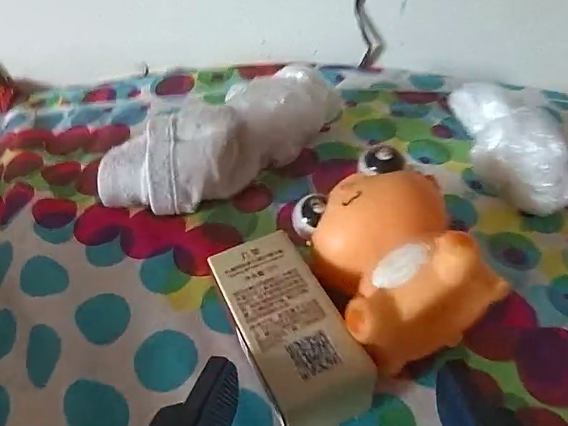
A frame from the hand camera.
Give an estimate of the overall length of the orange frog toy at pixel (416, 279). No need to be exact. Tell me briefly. Roughly 7 cm at its longest.
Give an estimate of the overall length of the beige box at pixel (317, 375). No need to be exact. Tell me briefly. Roughly 7 cm at its longest.
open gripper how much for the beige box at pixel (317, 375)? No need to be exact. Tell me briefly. Around 3 cm, I'd say.
